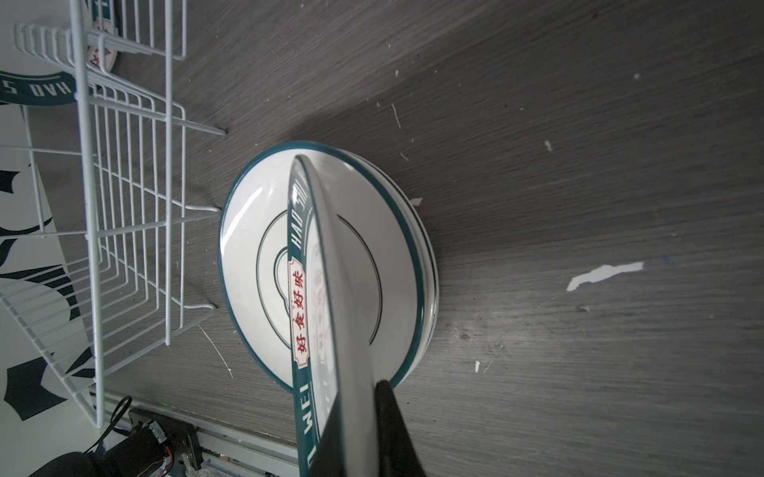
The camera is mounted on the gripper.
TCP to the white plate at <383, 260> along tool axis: 2.8 inches
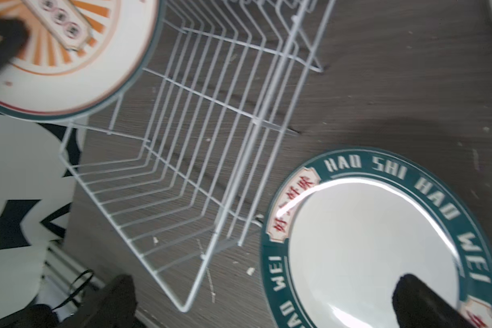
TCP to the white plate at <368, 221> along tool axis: 4.5 inches
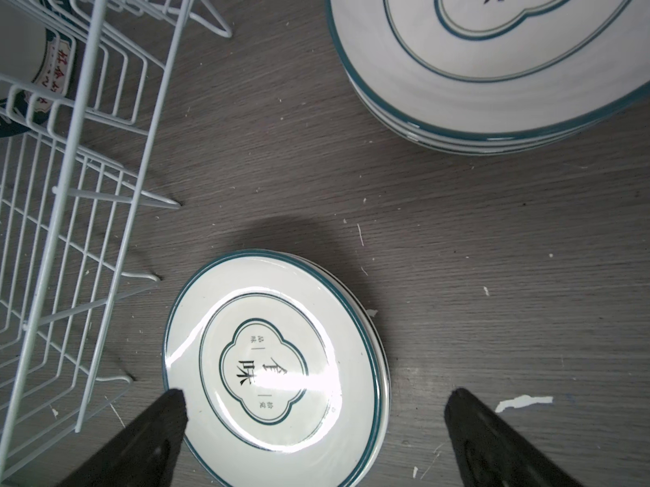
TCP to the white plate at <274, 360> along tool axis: 3.2 inches
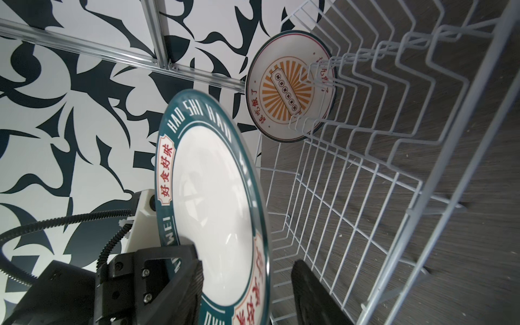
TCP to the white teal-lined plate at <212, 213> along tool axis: 1.8 inches
